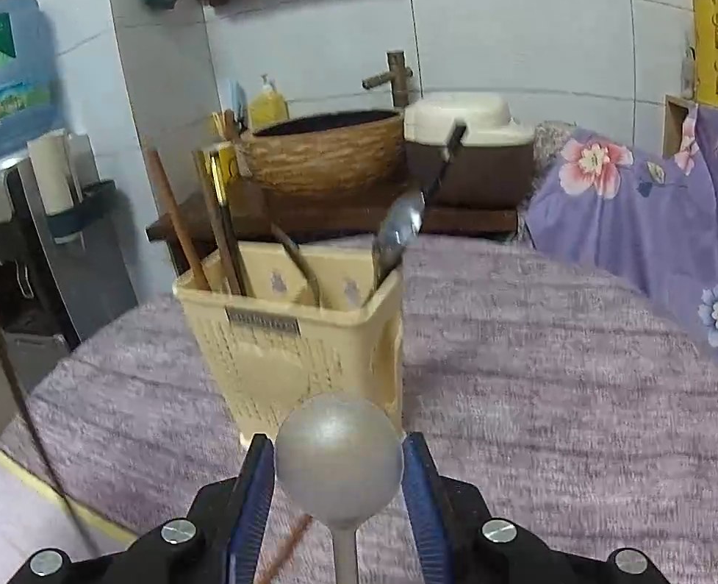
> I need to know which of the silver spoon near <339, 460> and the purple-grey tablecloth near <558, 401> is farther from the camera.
The purple-grey tablecloth sits farther back.
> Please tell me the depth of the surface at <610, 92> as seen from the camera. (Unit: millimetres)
1001 millimetres or so.
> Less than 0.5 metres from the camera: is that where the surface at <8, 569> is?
yes
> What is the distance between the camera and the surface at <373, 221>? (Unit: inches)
About 32.9 inches.
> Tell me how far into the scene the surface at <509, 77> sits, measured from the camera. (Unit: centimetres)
It's about 105.9 centimetres away.
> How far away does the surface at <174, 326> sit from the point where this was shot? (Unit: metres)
Depth: 0.544 metres.
